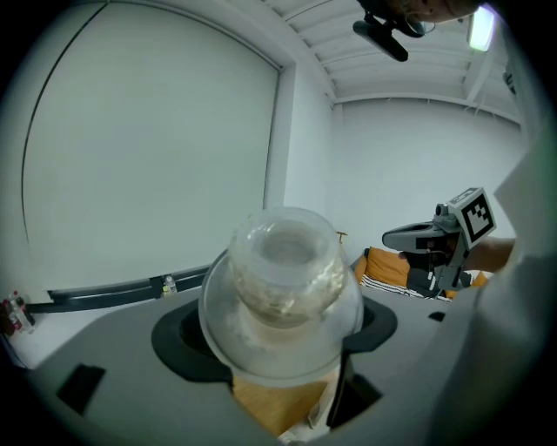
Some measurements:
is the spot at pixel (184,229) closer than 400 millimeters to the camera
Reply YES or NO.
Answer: NO.
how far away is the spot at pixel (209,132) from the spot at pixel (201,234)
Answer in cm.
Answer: I get 68.7 centimeters.
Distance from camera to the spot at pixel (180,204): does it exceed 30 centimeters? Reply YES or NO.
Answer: YES.
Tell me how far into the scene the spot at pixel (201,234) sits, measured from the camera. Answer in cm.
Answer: Roughly 81.5 centimeters from the viewpoint.
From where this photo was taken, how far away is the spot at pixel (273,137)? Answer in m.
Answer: 1.126 meters or so.
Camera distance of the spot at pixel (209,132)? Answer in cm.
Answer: Looks like 71.3 centimeters.
